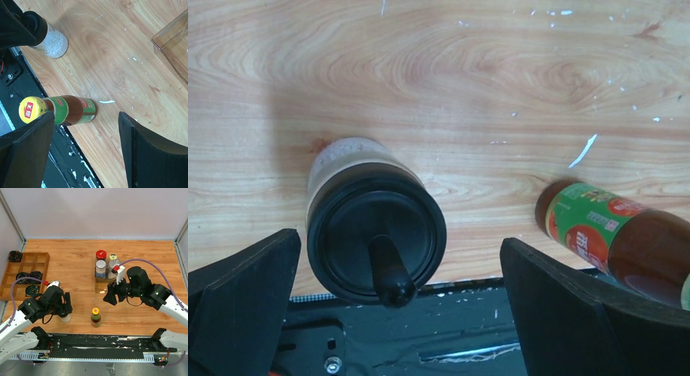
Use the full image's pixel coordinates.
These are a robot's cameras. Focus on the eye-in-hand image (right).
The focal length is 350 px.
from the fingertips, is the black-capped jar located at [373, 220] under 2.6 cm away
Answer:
Yes.
